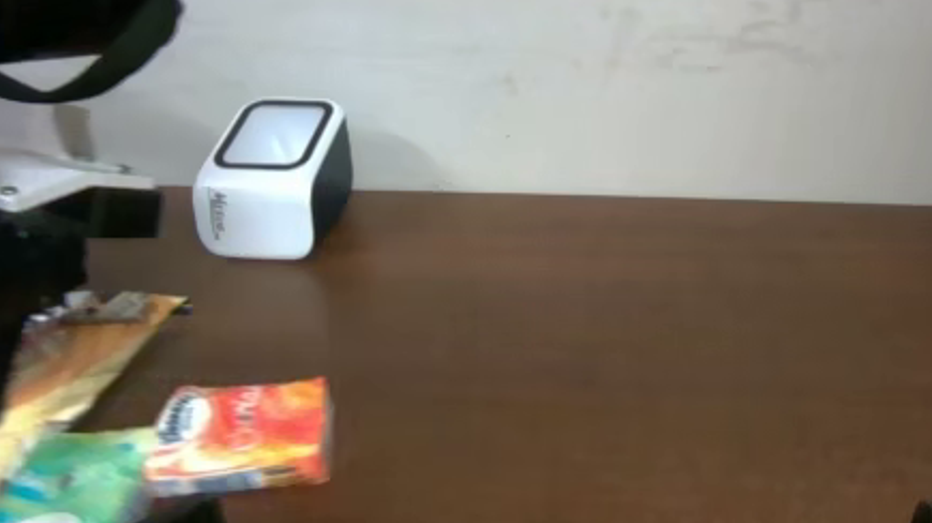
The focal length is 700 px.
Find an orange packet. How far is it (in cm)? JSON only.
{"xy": [243, 438], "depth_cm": 31.3}
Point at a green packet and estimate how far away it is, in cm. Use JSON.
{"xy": [71, 496], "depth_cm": 28.2}
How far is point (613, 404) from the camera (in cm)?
38.0
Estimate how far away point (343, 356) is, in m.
0.417
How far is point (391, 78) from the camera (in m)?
0.592
